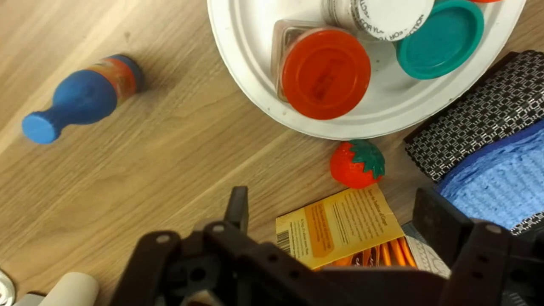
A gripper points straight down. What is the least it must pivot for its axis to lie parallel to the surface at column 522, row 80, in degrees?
2
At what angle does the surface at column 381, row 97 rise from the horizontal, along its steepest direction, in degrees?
31
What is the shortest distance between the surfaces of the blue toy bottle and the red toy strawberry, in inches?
6.6
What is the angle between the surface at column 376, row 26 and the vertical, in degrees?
82
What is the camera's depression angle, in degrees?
61
